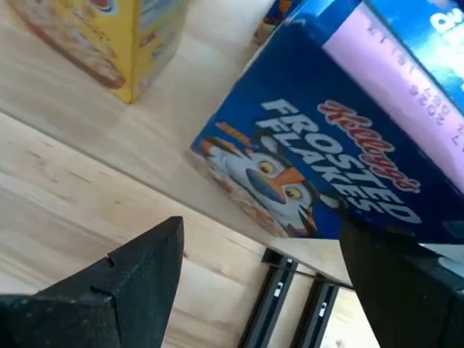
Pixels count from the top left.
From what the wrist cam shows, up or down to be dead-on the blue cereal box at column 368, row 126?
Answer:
up
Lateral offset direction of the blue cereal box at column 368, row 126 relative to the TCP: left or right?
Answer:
right
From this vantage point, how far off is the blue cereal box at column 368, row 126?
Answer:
6.7 centimeters
